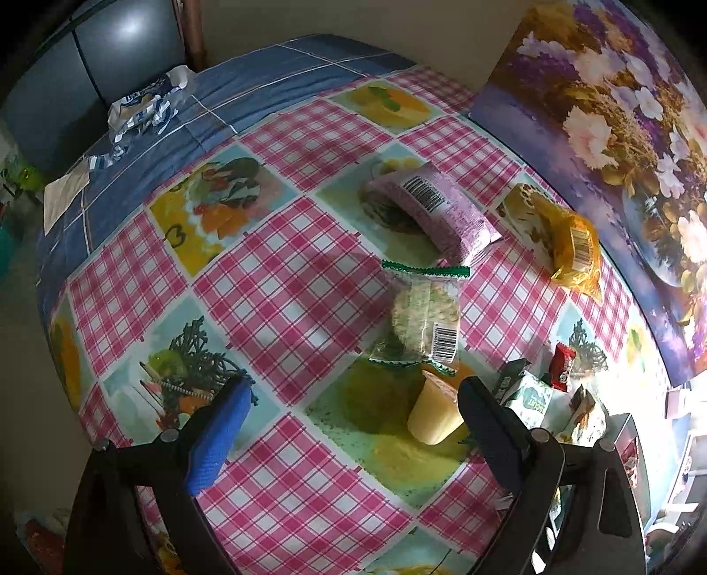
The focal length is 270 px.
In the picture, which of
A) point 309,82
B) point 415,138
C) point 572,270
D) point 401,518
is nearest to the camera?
point 401,518

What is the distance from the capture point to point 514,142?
10.47 inches

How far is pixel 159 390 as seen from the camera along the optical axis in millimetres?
159

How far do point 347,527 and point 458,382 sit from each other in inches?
5.21

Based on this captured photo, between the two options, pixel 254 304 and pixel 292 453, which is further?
pixel 254 304

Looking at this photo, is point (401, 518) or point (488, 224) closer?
point (401, 518)

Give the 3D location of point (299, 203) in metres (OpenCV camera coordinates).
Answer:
(-0.045, -0.085, 0.216)

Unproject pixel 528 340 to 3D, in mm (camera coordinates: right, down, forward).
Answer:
(150, 31, 195)

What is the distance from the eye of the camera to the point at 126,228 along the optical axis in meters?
0.198

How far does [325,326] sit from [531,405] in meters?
0.161

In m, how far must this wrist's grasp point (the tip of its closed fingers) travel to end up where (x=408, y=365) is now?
0.053

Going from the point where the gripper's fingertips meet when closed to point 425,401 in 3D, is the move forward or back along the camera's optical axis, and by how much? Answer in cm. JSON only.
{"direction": "forward", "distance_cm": 2.0}

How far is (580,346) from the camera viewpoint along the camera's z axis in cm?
19.9

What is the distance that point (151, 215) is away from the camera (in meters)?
0.204

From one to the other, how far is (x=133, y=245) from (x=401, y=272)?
9.72 inches

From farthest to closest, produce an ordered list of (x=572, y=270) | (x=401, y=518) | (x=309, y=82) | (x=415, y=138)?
(x=309, y=82), (x=415, y=138), (x=572, y=270), (x=401, y=518)

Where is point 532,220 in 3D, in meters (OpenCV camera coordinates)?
(0.195, -0.090, 0.237)

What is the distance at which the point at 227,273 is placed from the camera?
0.192 m

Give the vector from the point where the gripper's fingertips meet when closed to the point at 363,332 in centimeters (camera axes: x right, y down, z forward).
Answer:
(0.7, -1.5, 5.7)

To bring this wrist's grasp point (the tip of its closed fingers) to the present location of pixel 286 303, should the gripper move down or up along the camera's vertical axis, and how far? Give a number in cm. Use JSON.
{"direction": "up", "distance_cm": 3.5}

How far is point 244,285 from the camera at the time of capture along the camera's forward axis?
0.190m

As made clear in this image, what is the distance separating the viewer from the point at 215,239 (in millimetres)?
200

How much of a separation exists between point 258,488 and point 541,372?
241mm

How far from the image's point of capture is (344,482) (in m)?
0.154

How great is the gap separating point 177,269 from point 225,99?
274 millimetres

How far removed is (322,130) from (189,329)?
23.7cm

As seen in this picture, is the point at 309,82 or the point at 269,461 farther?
the point at 309,82
